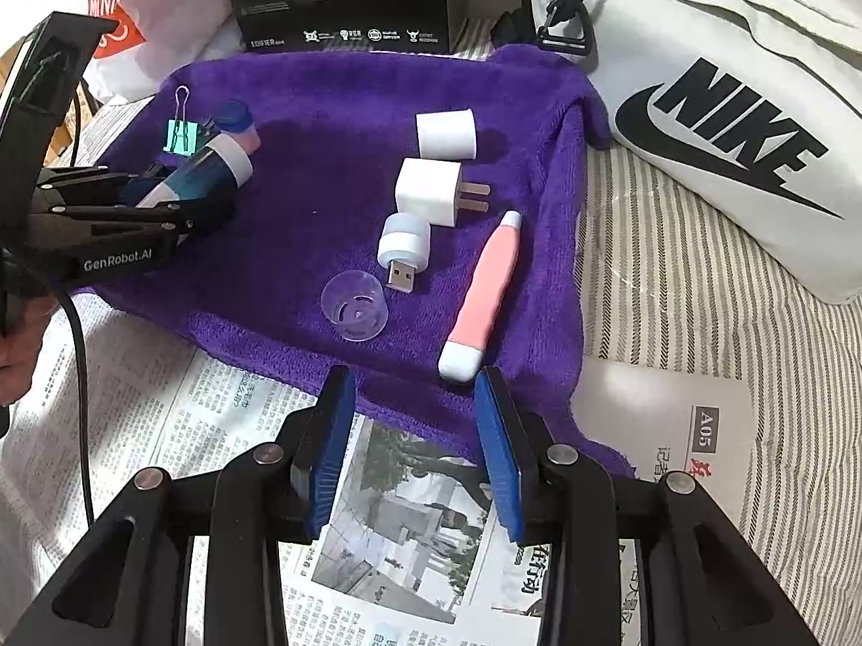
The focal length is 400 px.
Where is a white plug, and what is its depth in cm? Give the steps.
Location: (430, 188)
Edges: (437, 224), (447, 161)
Size in pixels = √((447 - 437)² + (224 - 161)²) = 64 px
True size ≈ 3.1 cm
Distance from the camera = focal length · true size / size in pixels = 400 · 3.1 / 64 = 19.4 cm
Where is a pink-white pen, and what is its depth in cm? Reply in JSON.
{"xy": [466, 344], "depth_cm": 15.9}
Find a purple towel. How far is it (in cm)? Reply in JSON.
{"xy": [240, 291], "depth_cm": 19.7}
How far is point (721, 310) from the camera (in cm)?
16.8
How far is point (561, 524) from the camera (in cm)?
5.9
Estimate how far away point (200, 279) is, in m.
0.204
